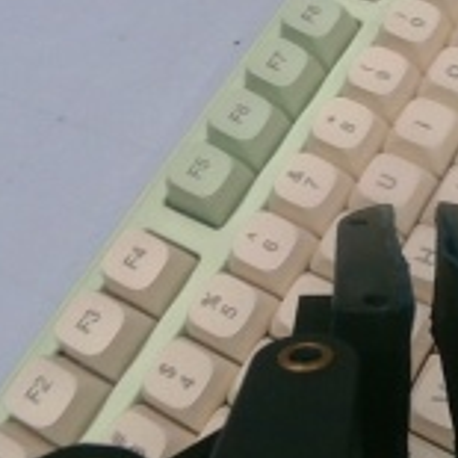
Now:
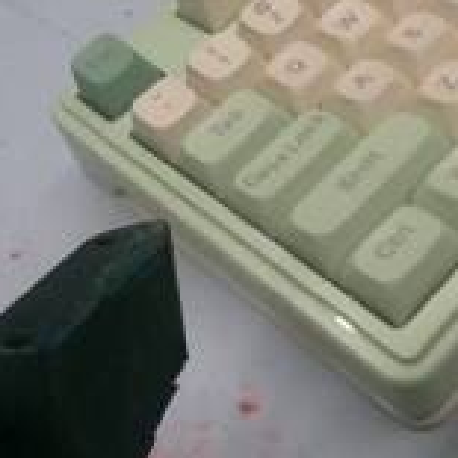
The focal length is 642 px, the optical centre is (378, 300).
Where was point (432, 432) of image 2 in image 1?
out of view
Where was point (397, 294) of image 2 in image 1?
out of view
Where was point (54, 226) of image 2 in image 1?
out of view
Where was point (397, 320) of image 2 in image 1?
out of view
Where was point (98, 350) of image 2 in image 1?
on the gripper
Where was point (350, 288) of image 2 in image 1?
out of view
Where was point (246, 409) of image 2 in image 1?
out of view
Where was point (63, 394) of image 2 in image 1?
on the gripper
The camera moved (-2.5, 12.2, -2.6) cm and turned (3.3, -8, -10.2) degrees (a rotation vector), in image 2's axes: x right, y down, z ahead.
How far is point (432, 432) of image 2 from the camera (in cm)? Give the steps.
Match in image 1: out of view, so can't triangulate
Depth by eye ≈ 13.6 cm
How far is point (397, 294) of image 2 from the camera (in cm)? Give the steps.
Match in image 1: out of view, so can't triangulate
Depth by eye ≈ 12.4 cm
